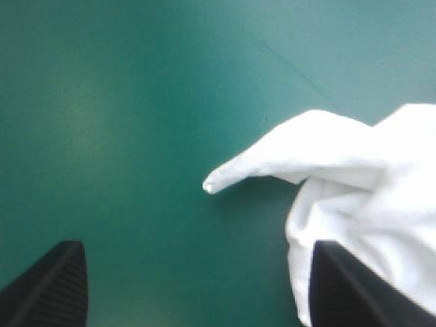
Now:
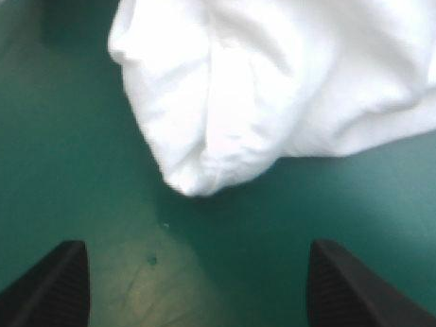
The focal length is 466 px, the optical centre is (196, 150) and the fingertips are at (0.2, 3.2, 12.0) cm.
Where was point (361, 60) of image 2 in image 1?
[433, 288]
